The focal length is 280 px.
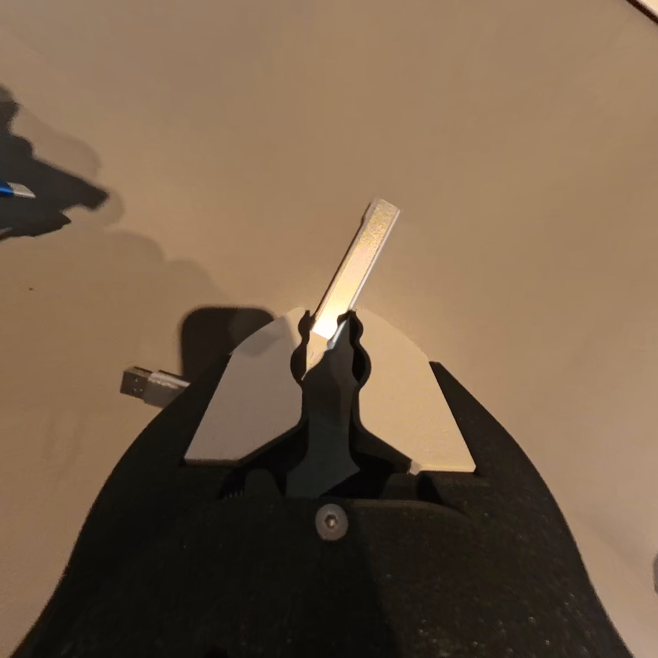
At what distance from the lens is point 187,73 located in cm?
15.5

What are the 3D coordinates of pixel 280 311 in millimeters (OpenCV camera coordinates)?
(-26, -9, 147)

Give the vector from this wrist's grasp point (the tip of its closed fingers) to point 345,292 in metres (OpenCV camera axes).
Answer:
(0.008, -0.011, 0.001)

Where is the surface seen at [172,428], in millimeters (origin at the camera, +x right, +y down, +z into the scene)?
(-39, 25, 70)

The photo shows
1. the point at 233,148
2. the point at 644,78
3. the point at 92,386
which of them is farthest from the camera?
the point at 644,78

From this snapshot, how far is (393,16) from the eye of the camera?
0.571ft

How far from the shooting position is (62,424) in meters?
0.13

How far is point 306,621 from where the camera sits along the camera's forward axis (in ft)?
0.13

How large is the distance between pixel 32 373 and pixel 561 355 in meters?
0.28

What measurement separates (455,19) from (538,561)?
0.28 meters

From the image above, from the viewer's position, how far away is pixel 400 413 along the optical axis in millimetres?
76

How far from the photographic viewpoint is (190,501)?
0.182 ft

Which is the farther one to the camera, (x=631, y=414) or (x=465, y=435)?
(x=631, y=414)

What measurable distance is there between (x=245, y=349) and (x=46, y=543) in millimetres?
135

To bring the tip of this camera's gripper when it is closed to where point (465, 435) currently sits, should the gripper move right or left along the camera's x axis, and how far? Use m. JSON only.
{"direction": "right", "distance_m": 0.034}

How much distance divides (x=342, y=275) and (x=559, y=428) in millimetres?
150

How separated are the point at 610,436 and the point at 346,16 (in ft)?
0.98

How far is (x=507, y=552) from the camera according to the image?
0.05 metres

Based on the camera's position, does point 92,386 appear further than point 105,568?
Yes

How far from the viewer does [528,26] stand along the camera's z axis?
0.607 ft

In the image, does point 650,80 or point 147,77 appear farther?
point 650,80

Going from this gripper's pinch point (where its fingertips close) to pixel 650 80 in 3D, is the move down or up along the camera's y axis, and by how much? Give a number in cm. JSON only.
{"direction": "up", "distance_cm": 16.4}

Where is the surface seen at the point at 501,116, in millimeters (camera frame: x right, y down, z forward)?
(110, -135, 175)

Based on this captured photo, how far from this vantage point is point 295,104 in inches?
6.33

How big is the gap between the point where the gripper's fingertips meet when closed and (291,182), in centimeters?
7.9

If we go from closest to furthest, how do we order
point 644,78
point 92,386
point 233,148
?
point 92,386, point 233,148, point 644,78

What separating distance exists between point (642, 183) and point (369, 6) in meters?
0.21
